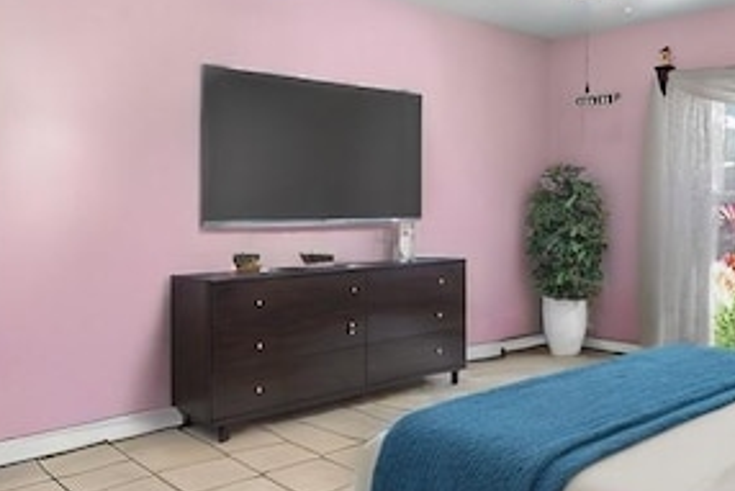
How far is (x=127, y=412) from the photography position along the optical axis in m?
3.88

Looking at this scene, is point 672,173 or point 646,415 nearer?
point 646,415

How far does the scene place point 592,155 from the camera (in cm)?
560

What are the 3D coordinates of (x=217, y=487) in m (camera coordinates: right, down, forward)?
(-0.61, 1.01, 3.19)

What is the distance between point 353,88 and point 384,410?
1969mm

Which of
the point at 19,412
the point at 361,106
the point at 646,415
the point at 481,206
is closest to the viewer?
the point at 646,415

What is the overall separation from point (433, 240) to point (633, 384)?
2.73 m

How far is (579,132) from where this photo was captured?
5686 mm

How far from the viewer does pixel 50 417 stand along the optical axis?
363cm

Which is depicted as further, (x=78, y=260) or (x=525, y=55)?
(x=525, y=55)

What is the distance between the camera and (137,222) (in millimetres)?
3859

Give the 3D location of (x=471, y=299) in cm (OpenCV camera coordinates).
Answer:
(80, 40, 547)

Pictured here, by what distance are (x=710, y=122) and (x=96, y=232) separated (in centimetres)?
387

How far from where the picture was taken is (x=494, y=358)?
5547 mm

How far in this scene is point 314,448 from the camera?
3645mm

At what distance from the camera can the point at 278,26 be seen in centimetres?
430

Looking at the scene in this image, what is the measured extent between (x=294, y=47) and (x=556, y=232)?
240 centimetres

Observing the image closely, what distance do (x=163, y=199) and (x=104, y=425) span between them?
3.80ft

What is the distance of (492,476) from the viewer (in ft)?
6.39

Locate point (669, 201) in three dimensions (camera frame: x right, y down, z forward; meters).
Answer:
(2.11, -0.31, 4.94)

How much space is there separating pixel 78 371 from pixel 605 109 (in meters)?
4.02

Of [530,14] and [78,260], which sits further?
[530,14]

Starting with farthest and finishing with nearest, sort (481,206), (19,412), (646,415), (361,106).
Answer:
(481,206) > (361,106) > (19,412) > (646,415)
